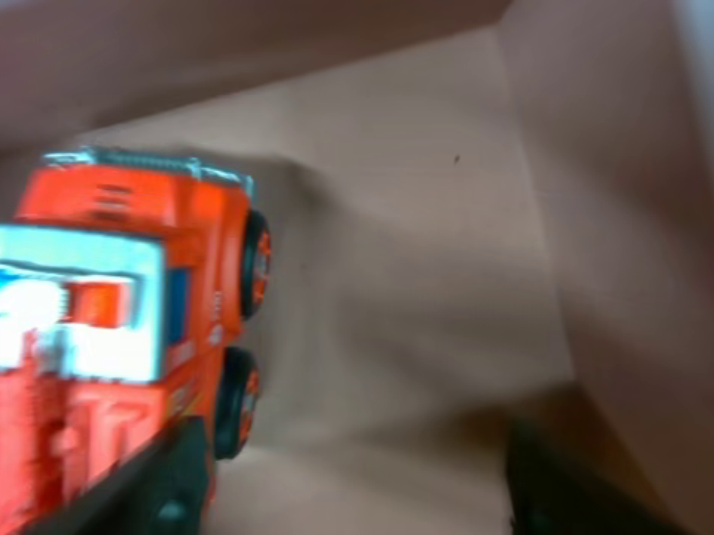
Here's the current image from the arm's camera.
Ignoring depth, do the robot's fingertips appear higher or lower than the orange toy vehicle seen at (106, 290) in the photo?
In the photo, the robot's fingertips appear lower than the orange toy vehicle seen at (106, 290).

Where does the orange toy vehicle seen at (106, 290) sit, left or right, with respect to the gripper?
Left, I think.

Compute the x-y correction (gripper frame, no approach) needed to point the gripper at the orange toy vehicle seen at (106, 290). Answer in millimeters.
Move the gripper 47 mm to the left and 28 mm up.

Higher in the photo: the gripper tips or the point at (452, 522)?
The gripper tips are higher in the photo.

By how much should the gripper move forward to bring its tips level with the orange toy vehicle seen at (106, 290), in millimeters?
Approx. 9 mm.

